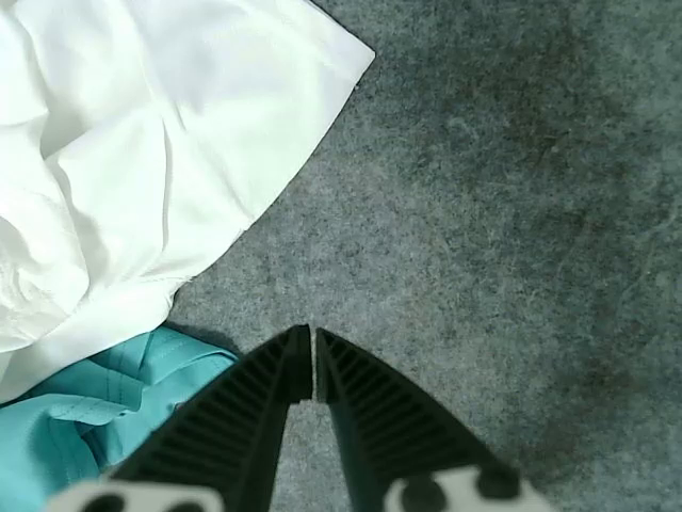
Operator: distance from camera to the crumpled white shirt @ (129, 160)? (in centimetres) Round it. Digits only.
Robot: 21
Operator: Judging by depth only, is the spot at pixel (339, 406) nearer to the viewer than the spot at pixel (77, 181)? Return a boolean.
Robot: true
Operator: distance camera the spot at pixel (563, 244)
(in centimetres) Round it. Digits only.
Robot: 22
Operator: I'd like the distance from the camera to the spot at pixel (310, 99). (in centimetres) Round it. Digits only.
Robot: 20
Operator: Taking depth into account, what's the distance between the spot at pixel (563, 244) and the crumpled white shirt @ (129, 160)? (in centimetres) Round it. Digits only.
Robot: 20
